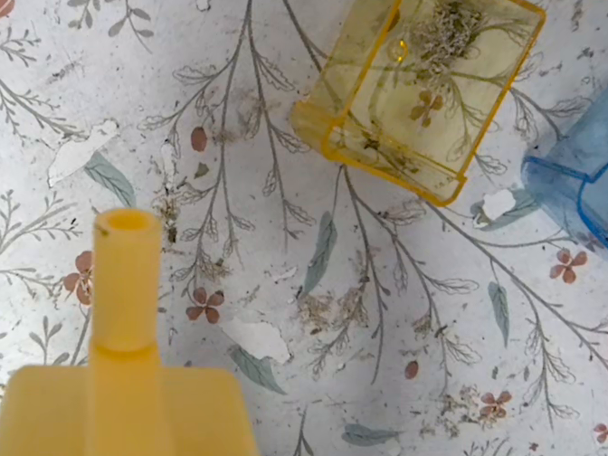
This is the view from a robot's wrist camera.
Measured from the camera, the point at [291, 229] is 0.23 m away.
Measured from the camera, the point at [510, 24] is 0.22 m away.
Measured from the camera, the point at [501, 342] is 0.27 m away.
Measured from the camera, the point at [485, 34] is 0.22 m away.
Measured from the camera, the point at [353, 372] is 0.26 m away.
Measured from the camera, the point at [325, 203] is 0.23 m away.
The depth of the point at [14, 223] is 0.20 m.
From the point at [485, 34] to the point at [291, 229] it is 0.09 m.
